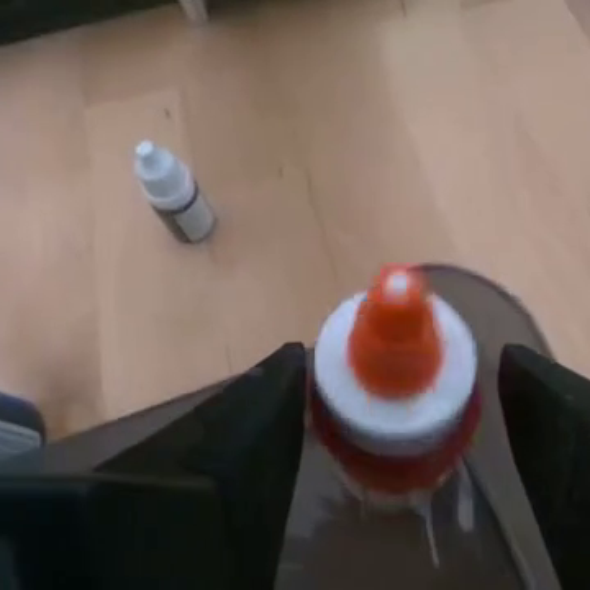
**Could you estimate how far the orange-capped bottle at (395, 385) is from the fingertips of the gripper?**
Approximately 1.0 in.

